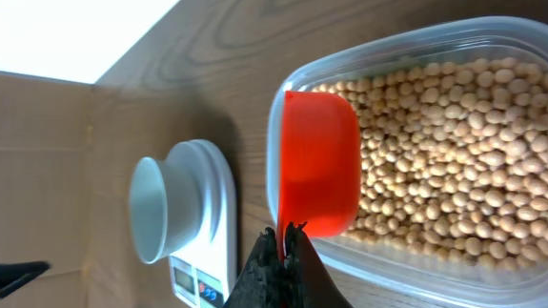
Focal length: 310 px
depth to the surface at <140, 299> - 0.607 meters
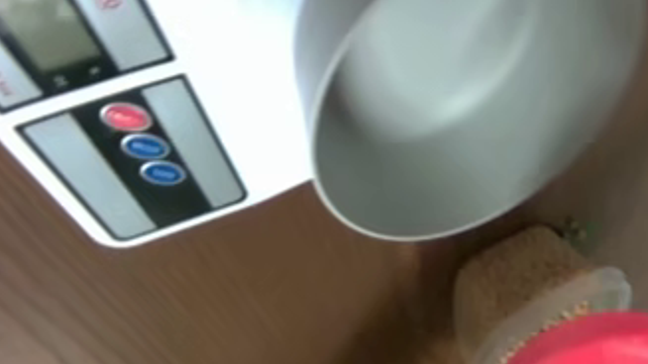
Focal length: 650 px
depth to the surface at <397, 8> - 0.219 meters
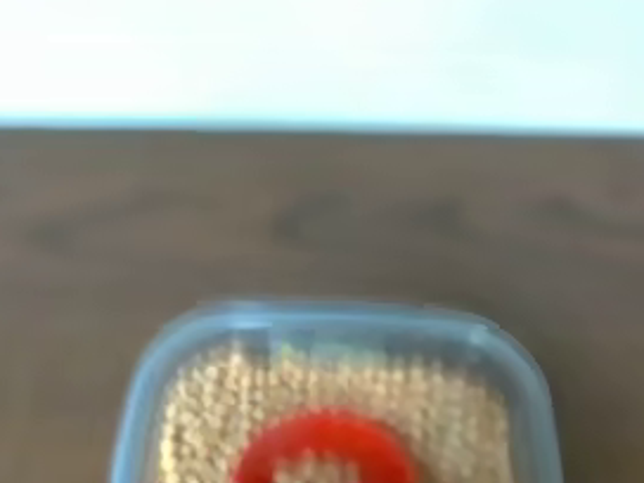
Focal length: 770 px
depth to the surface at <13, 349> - 0.391 meters
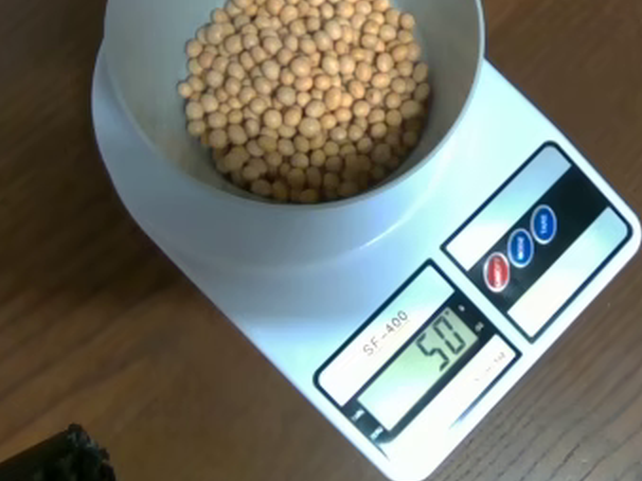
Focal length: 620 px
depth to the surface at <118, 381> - 0.266 meters
